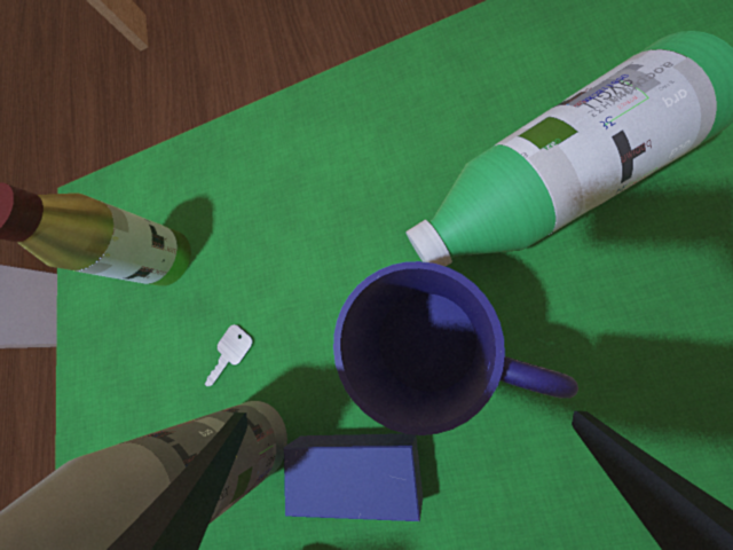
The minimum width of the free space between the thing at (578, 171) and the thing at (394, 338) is 6 mm.
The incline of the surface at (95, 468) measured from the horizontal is 67 degrees.
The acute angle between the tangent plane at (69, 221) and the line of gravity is 29 degrees.
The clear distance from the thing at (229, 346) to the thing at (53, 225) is 68 mm.
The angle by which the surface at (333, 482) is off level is 0 degrees.
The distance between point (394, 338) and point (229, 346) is 127 mm.
